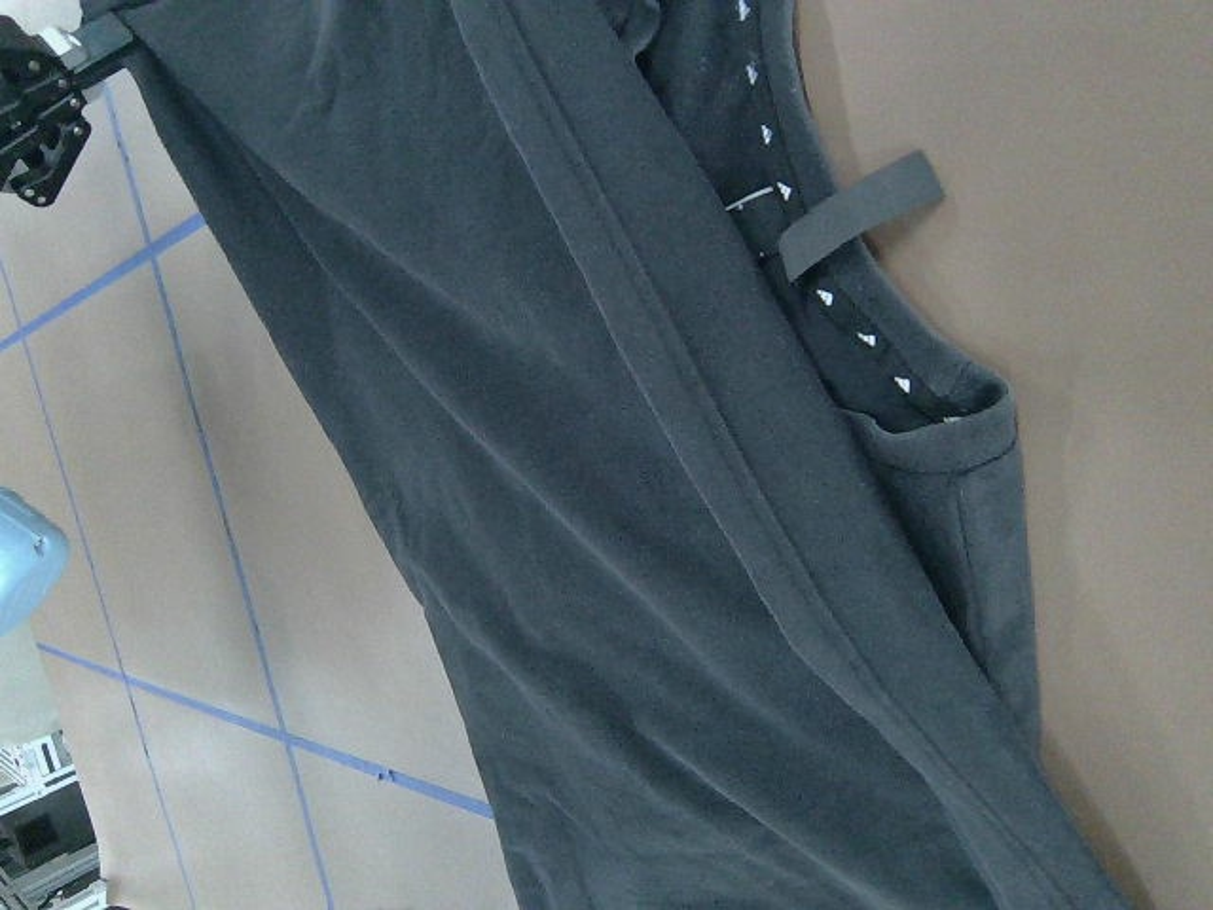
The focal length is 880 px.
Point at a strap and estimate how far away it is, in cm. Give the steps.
Location: (899, 188)
Opposite edges: (781, 255), (932, 172)
Apparent span = √((932 − 781)² + (255 − 172)²) = 172 px
Real span ≈ 5.3 cm
Depth = focal length × real span / apparent span = 880 × 5.3 / 172 = 27.1 cm
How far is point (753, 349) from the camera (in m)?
0.30
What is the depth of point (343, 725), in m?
0.63
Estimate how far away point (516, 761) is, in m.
0.47
